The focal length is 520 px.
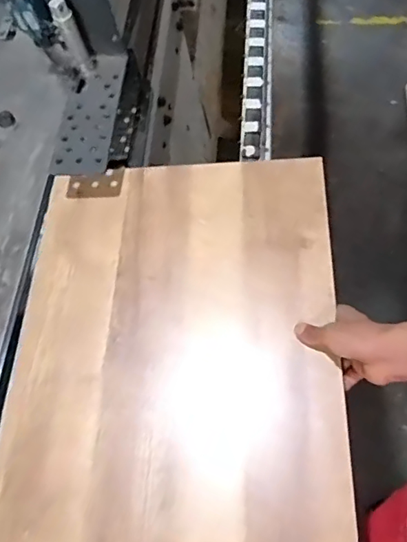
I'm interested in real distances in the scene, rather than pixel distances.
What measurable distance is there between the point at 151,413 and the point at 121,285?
168mm

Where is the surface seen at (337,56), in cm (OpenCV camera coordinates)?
(53.8, -86.8, 195.2)

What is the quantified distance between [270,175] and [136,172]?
196 mm

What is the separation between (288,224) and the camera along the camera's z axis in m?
0.683

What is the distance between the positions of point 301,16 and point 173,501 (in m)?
2.103

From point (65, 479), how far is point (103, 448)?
1.80 inches

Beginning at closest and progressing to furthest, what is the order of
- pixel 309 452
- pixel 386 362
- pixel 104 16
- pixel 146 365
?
pixel 386 362, pixel 309 452, pixel 146 365, pixel 104 16

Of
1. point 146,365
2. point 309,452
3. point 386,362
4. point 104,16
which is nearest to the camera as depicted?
point 386,362

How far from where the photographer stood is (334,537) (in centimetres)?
53.6

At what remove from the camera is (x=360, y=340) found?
1.729ft

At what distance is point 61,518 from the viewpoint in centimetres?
57.9

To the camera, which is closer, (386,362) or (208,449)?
(386,362)

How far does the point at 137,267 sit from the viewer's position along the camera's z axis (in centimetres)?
70.2

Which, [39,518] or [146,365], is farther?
[146,365]

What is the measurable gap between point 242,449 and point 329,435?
0.325ft

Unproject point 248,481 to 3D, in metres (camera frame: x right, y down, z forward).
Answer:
(0.052, 0.226, 0.582)

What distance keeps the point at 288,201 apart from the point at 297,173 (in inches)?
1.85

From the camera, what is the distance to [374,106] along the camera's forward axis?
1.868 m

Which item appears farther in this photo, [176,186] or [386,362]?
[176,186]

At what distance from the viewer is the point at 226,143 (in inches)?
73.08

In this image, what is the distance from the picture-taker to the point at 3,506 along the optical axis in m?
0.599

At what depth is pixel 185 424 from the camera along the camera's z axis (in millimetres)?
616

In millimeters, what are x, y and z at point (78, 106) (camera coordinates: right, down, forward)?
(-183, -246, 774)
